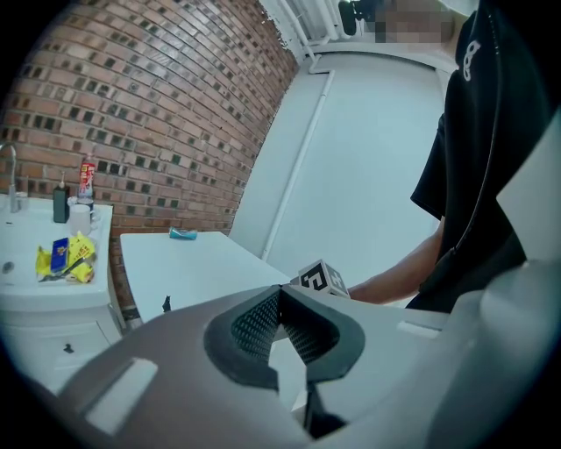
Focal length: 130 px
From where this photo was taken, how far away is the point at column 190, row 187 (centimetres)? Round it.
68 cm
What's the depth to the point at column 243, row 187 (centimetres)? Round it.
104 cm
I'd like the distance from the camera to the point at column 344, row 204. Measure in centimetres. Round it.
73 cm
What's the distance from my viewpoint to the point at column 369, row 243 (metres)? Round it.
0.65 m
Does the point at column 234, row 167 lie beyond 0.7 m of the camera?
Yep
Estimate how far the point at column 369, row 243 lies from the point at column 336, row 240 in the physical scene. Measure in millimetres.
190 mm
